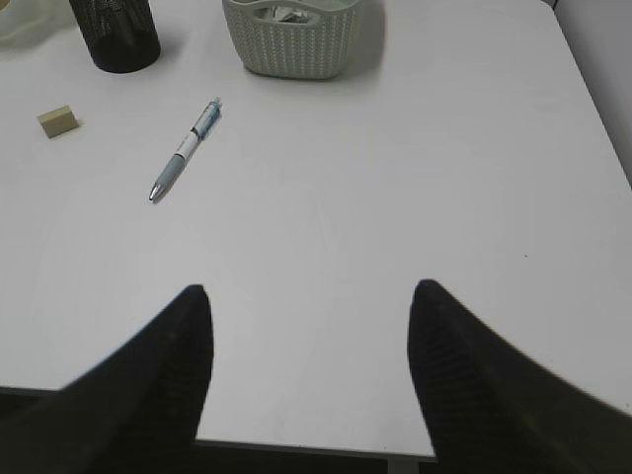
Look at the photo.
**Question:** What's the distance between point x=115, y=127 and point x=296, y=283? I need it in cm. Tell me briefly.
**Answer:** Best guess: 26.0 centimetres.

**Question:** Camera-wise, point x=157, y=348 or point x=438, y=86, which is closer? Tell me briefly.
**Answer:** Point x=157, y=348 is nearer the lens.

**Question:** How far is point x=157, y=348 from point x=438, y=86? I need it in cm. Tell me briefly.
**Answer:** My estimate is 50.5 centimetres.

